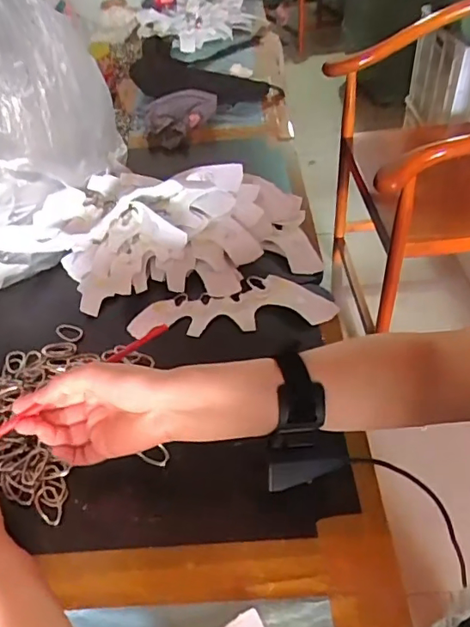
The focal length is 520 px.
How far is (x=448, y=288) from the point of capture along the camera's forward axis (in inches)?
64.95

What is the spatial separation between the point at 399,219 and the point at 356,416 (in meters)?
0.737

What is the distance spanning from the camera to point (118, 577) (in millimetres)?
398

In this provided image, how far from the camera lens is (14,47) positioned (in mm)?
530

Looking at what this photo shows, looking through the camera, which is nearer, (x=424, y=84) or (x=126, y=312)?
(x=126, y=312)

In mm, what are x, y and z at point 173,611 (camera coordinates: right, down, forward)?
(-44, 215, 378)

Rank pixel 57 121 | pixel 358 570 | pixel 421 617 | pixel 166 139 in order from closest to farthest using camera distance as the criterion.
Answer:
1. pixel 358 570
2. pixel 57 121
3. pixel 166 139
4. pixel 421 617

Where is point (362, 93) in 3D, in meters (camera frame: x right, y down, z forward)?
(0.575, -0.998, 2.350)

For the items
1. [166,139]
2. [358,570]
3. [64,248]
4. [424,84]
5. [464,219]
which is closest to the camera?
[358,570]

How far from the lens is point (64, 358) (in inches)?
21.73

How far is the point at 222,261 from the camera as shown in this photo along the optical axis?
0.630 meters

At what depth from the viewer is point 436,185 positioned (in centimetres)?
129.0

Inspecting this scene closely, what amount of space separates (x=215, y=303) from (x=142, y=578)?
297 millimetres

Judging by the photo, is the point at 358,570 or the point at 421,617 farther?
the point at 421,617

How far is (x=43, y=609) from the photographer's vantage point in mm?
321

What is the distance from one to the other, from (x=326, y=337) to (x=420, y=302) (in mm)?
1221

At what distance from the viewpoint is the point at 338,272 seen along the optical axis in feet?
5.570

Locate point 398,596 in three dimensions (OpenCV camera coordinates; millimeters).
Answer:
(118, 205, 379)

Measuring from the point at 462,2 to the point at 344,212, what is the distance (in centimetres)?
61.4

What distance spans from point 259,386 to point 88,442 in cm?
15.3

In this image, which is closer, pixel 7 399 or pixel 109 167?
pixel 7 399

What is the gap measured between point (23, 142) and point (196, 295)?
0.254 metres

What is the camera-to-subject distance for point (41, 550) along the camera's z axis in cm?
41.8
